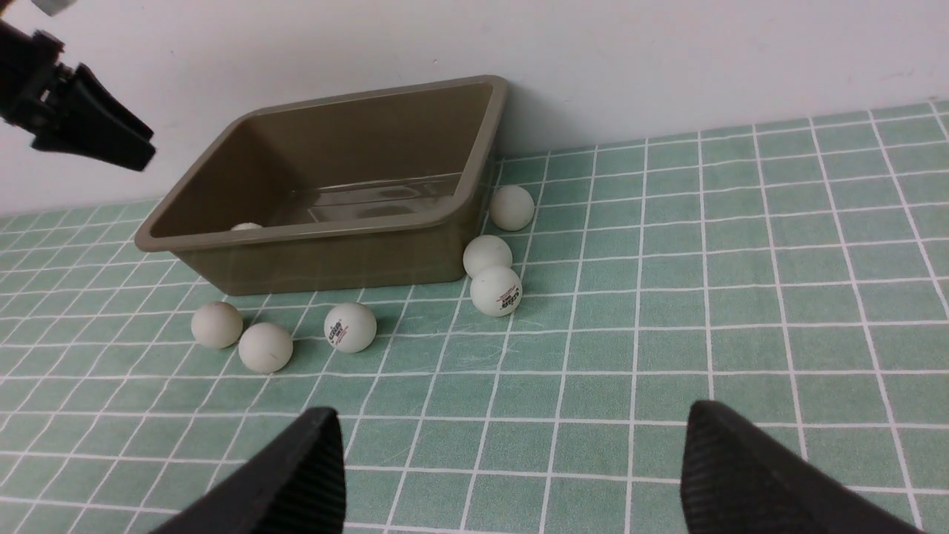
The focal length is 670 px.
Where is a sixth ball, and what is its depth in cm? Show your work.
Position in the image: (511, 208)
Edge pixels: (509, 231), (514, 184)
Size in pixels = sqrt((514 - 509)^2 + (231 - 184)^2) = 47 px
Real size: about 4.1 cm
Depth = focal length * real size / size in pixels = 670 * 4.1 / 47 = 58.4 cm
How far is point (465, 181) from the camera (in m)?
0.518
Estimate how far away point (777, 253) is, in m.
0.506
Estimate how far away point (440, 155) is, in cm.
69.8
